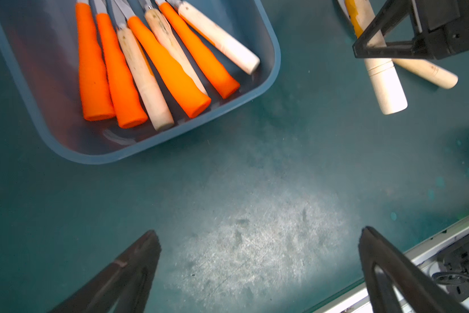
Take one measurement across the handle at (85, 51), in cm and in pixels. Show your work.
Actual size ≈ 14.9 cm
Edge pixels: (76, 4), (100, 120)
Size in the image = √((100 - 76)² + (120 - 4)²) = 118 px
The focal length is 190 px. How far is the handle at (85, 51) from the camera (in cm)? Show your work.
Depth = focal length · actual size / size in the image = 190 · 14.9 / 118 = 24.0 cm
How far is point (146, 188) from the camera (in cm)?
24.5
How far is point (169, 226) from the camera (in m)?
0.244
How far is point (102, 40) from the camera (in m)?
0.242
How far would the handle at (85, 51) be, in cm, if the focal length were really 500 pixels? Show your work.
Depth = focal length · actual size / size in the image = 500 · 14.9 / 118 = 63.1 cm
